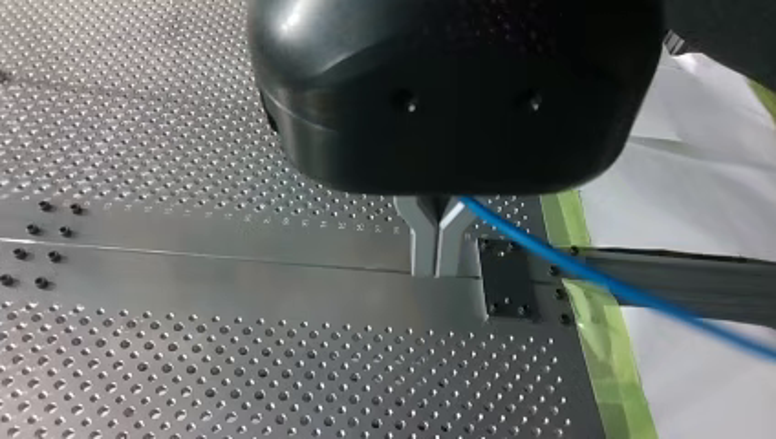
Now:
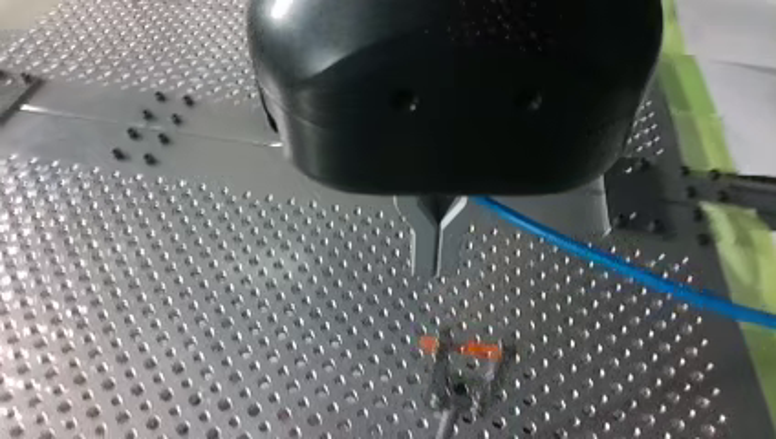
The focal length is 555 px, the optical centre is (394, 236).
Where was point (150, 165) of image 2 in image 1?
[44, 289]
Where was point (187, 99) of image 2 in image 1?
[77, 207]
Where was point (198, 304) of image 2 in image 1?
out of view
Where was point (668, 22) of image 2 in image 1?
hidden
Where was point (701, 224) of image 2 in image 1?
[563, 302]
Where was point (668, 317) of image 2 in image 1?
[538, 401]
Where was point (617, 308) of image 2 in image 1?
[496, 397]
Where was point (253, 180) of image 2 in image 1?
[153, 296]
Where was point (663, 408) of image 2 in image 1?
out of view
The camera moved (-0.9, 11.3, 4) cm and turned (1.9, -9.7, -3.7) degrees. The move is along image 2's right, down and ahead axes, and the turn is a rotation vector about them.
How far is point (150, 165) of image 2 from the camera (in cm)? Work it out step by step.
In image 1: (44, 289)
Lens distortion: small
Without the rotation = (44, 289) rotated by (-1.9, 9.7, 3.7) degrees = (160, 284)
Disparity in y = 284 - 165 = 119 px
Pixels from centre = 284 - 236 = 48 px
Depth = (focal length * move down - pixels from centre * move ahead) / disparity = (555 * 11.3 - 48 * 4) / 119 = (6271.5 - 192) / 119 = 6079.5 / 119 = 51.1 cm
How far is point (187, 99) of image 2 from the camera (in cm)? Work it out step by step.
In image 1: (77, 207)
Lens distortion: small
Without the rotation = (77, 207) rotated by (-1.9, 9.7, 3.7) degrees = (194, 211)
Disparity in y = 211 - 99 = 112 px
Pixels from centre = 211 - 236 = -25 px
Depth = (focal length * move down - pixels from centre * move ahead) / disparity = (555 * 11.3 - (-25) * 4) / 112 = (6271.5 - (-100)) / 112 = 6371.5 / 112 = 56.9 cm
